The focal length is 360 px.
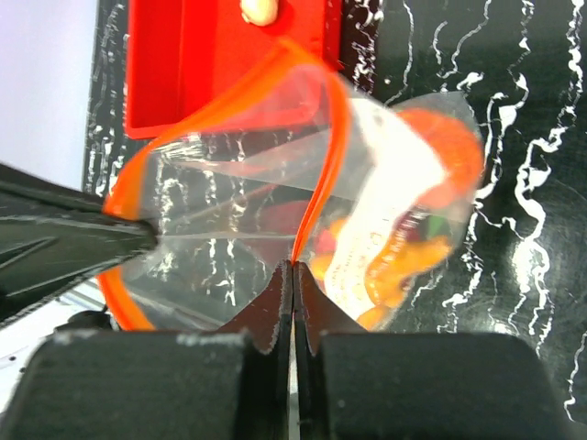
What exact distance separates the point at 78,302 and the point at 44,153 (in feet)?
0.903

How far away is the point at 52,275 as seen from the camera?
0.145 m

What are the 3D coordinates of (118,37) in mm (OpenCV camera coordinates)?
(-307, -321, 611)

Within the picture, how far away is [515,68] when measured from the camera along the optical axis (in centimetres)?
31.8

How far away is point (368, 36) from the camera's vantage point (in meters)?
0.387

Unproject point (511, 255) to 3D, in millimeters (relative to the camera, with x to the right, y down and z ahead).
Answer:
(192, 28, 320)

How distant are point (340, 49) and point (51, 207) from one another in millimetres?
361

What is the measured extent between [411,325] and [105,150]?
573mm

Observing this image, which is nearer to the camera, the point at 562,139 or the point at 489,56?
the point at 562,139

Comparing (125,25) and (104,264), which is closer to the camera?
(104,264)

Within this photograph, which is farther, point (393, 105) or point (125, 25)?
point (125, 25)

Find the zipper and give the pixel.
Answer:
[321, 175]

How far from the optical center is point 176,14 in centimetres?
51.6

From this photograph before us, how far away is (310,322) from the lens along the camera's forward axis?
85mm

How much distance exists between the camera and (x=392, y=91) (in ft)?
1.228

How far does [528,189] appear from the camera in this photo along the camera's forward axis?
1.026 ft

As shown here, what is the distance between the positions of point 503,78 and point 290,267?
0.305 meters

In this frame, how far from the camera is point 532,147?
31.2 centimetres
